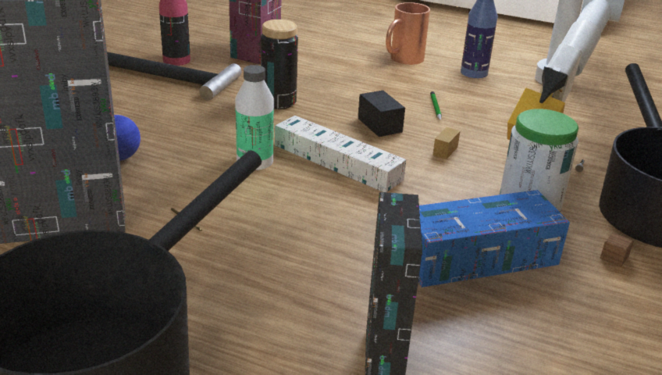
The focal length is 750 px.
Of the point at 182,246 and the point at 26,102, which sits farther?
the point at 182,246

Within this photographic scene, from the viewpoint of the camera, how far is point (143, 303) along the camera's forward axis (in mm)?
790

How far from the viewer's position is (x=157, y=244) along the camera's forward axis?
74.0 cm

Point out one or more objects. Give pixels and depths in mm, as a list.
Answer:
- hammer (179, 73): 1336 mm
- box (340, 153): 1081 mm

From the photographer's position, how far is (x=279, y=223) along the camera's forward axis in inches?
38.74

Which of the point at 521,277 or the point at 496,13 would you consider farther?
the point at 496,13

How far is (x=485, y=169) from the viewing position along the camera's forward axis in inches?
44.44

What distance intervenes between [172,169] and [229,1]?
1.472 ft

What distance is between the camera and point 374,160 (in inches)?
41.93

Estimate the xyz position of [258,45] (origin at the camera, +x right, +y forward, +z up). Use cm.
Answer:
(-13.6, 141.5, 26.7)

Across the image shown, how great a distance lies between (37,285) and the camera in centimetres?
75.7

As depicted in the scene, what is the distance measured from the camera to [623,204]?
988 millimetres

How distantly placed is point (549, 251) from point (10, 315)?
2.007 feet

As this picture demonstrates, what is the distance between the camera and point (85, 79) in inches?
32.85

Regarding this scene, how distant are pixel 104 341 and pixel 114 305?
41 mm

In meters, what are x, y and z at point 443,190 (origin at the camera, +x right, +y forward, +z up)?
(0.162, 1.073, -0.004)

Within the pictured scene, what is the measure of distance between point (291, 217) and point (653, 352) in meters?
0.463

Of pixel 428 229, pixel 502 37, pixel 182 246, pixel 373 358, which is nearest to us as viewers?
pixel 373 358
